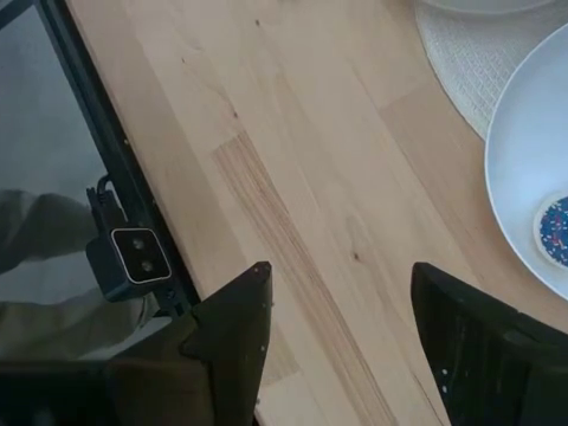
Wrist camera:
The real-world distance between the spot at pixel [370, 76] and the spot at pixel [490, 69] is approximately 0.082 m.
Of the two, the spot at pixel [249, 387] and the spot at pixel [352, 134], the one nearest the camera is the spot at pixel [249, 387].
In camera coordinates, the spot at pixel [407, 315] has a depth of 0.261 m.
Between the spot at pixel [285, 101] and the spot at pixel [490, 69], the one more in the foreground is the spot at pixel [490, 69].
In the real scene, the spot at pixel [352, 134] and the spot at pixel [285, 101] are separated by 0.059 m, point to point.
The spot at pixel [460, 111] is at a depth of 0.255 m.
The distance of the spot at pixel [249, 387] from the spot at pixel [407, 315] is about 0.210 m.
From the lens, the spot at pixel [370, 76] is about 0.277 m away.
